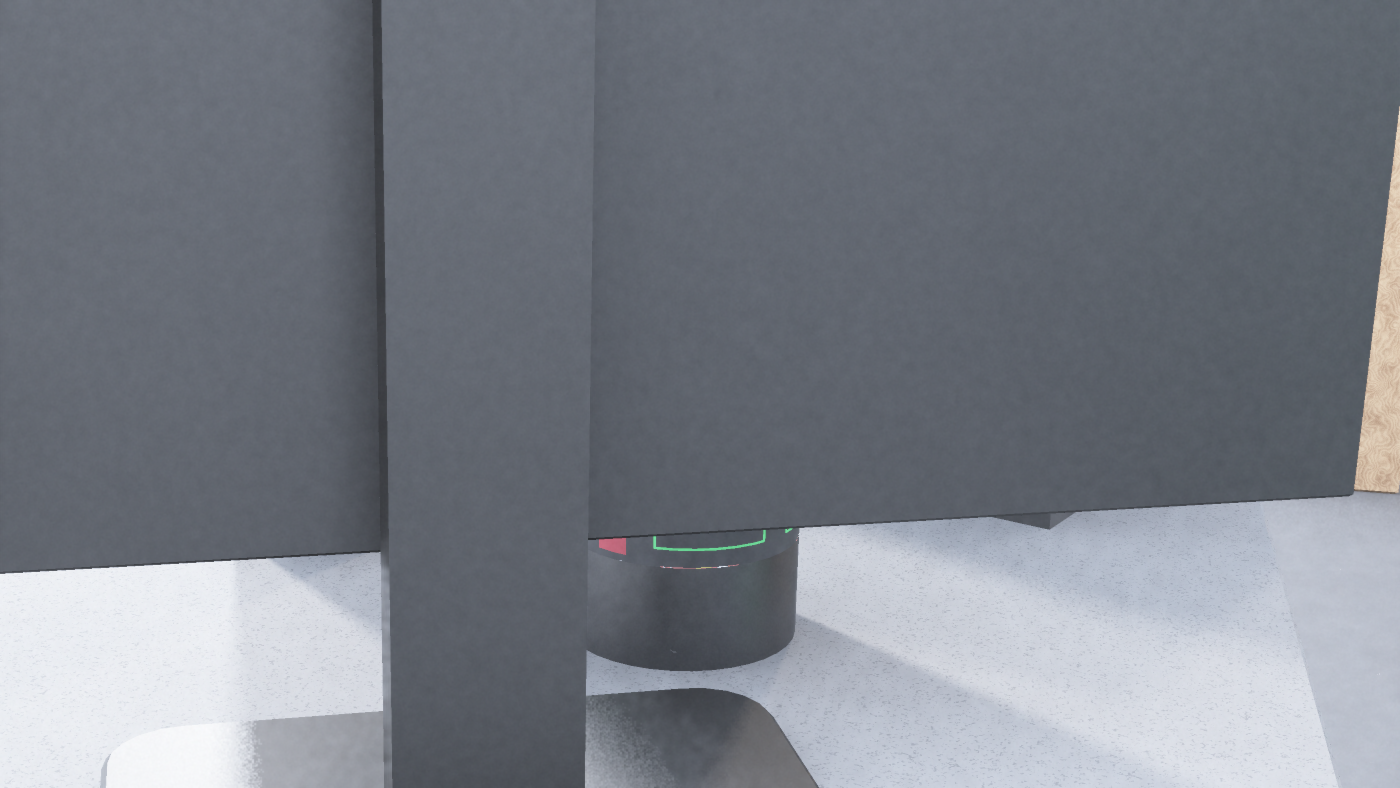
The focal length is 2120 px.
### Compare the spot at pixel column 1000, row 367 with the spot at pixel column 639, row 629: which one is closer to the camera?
the spot at pixel column 1000, row 367

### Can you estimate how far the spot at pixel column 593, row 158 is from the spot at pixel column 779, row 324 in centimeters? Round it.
7cm

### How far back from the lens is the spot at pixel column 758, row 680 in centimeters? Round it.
77cm

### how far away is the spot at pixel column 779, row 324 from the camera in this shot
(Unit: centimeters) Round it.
61cm

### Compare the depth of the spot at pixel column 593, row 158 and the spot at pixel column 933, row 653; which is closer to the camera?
the spot at pixel column 593, row 158

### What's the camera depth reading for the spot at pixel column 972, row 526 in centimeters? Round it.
94cm

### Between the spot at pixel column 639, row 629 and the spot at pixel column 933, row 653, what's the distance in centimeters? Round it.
11cm

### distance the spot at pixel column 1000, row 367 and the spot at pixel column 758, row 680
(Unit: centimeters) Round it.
19cm

